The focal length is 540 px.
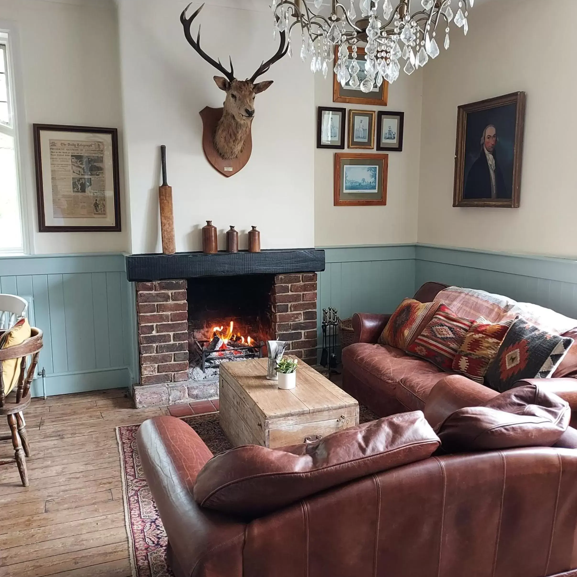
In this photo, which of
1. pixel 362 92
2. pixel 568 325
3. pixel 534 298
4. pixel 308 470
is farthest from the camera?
pixel 362 92

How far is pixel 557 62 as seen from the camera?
3.36m

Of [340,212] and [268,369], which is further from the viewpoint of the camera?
[340,212]

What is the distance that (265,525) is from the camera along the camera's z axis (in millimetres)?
1278

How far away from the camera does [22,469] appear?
2722mm

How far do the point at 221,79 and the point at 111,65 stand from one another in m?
0.96

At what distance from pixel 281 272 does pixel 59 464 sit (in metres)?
1.93

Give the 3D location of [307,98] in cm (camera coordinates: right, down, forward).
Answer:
(14, -142, 400)

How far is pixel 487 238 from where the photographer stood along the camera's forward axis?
160 inches

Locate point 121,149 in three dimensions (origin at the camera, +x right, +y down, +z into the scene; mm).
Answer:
(-1196, -1001, 3885)

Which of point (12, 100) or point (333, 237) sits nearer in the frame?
point (12, 100)

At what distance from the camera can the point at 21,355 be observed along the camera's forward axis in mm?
2625

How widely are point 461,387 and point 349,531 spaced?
103 centimetres

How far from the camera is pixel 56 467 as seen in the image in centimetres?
294

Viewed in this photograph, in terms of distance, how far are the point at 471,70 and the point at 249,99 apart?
70.9 inches

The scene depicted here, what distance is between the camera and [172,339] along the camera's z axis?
3.83 metres

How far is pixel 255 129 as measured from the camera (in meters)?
3.90

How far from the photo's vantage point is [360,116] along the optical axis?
4.47 meters

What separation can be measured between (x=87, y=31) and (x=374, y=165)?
2.40 meters

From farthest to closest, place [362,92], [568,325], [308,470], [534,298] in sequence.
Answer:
[362,92]
[534,298]
[568,325]
[308,470]

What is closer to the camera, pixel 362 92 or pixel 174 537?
pixel 174 537

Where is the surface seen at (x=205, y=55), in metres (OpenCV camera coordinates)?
(-0.52, -1.48, 3.42)

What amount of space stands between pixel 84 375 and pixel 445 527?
128 inches
